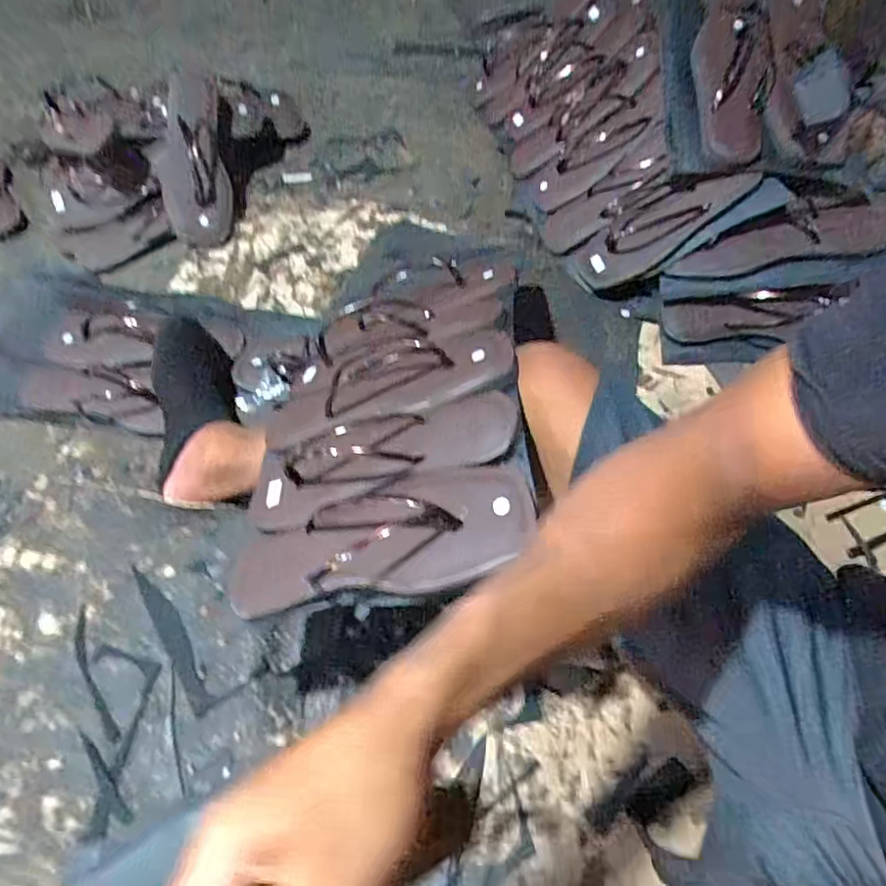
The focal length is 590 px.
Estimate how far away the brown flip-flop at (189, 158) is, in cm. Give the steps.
Endpoints: (177, 73), (205, 248)
Real size ≈ 27.3 cm
Size in the image = √((205 - 177)² + (248 - 73)²) = 177 px
Depth = focal length × real size / size in the image = 590 × 27.3 / 177 = 91.0 cm
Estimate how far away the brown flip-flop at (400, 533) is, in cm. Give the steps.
Endpoints: (231, 570), (537, 519)
Real size ≈ 23.5 cm
Size in the image = √((537 - 231)² + (570 - 519)²) = 310 px
Depth = focal length × real size / size in the image = 590 × 23.5 / 310 = 44.7 cm
